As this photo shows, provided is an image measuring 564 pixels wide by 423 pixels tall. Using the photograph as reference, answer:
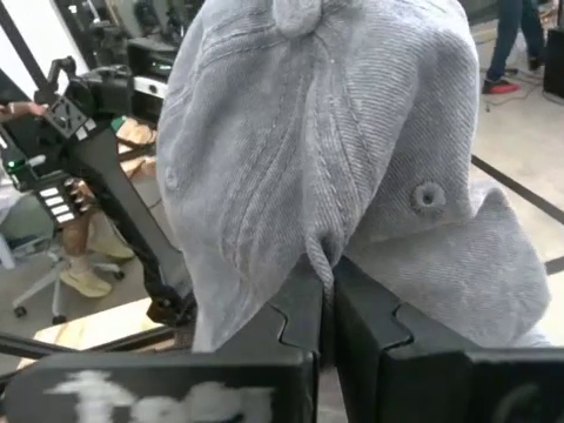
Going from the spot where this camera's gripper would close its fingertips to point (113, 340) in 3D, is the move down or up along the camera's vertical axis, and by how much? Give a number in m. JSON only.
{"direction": "down", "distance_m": 0.218}

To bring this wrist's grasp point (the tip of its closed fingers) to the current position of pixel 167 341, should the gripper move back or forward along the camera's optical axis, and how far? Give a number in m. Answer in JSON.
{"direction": "forward", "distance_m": 0.544}

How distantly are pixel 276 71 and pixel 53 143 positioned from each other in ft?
1.459

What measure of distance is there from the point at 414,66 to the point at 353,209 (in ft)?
0.132

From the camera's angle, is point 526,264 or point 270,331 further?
point 526,264

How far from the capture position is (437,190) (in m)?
0.107

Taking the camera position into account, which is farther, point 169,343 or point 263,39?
point 169,343

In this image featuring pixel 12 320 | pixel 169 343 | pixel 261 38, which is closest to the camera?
pixel 261 38

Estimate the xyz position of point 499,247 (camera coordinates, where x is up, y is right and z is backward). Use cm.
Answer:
(-1.1, 6.4, -11.1)

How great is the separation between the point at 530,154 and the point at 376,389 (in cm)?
284.4

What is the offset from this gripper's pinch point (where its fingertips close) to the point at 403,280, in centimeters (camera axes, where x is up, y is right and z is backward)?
(-0.2, 2.1, -0.1)

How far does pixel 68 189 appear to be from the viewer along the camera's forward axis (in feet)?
5.501

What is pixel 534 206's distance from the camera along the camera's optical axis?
6.585 ft

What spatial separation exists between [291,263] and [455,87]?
65 mm

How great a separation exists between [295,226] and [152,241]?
49.1 cm

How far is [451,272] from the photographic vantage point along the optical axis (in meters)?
0.109

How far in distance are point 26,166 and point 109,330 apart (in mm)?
1243

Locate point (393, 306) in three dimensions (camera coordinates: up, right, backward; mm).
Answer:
(-18, 21, -73)

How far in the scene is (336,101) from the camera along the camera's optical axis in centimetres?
9.9

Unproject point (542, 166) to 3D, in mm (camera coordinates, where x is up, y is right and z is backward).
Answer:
(275, 1579, -2255)

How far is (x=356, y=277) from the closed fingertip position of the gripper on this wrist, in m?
0.021

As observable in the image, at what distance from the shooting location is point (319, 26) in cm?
10.9

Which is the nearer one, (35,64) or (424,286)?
(424,286)

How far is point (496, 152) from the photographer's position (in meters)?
2.533

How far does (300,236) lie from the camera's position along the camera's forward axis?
10.8cm

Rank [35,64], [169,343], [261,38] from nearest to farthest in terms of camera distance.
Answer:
[261,38] → [169,343] → [35,64]

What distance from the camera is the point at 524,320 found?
10.8 cm
